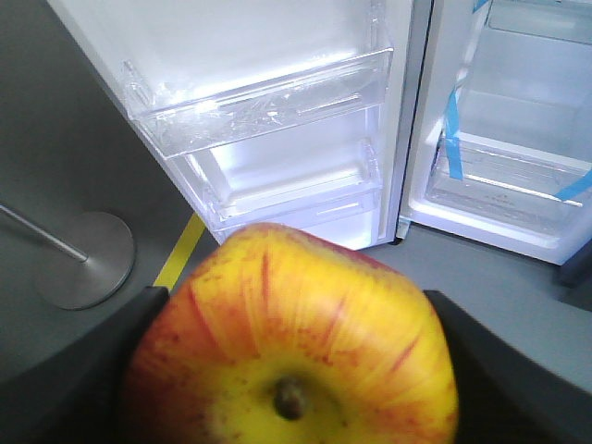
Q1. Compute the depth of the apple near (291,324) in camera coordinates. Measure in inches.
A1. About 3.3 in.

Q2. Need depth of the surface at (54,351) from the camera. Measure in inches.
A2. About 44.3 in.

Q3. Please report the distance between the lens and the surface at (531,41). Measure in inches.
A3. About 38.6 in.

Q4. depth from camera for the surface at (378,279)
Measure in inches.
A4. About 3.7 in.

